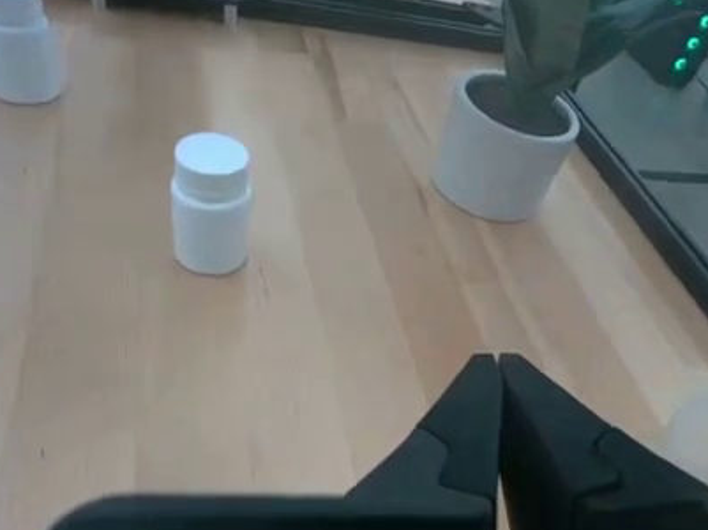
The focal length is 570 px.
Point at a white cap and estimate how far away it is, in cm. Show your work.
Location: (212, 156)
Edge pixels: (175, 167), (248, 167)
Apparent size = 248 − 175 = 73 px
Actual size ≈ 3.4 cm
Distance from the camera = focal length × actual size ÷ apparent size = 570 × 3.4 ÷ 73 = 26.5 cm
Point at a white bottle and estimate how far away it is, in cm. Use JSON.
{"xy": [15, 39], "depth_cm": 34.2}
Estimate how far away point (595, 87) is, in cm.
301.0
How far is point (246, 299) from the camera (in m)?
0.317
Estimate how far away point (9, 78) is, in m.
0.357
